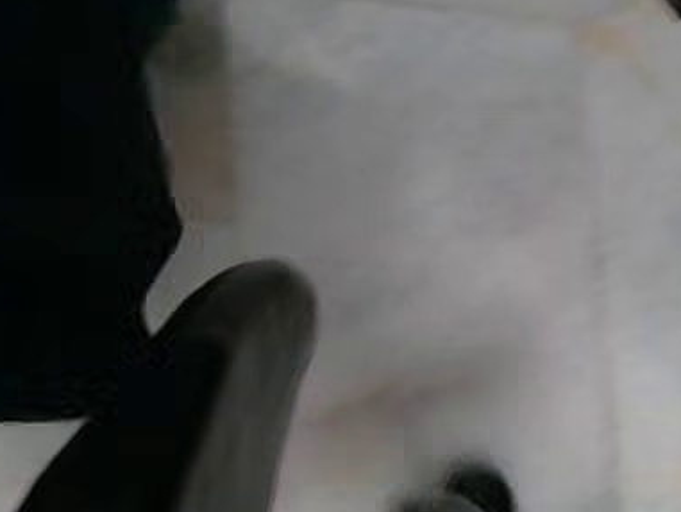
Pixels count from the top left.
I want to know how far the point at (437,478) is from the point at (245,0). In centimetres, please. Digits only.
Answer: 45.8
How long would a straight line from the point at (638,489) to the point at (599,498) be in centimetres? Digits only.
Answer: 3.4
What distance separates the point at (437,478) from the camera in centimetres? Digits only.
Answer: 61.2
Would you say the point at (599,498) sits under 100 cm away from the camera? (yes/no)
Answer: yes
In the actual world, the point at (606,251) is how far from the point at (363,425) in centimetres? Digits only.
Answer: 25.8
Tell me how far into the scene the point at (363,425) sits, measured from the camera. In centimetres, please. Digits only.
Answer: 62.5
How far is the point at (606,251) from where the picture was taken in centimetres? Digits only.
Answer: 59.8
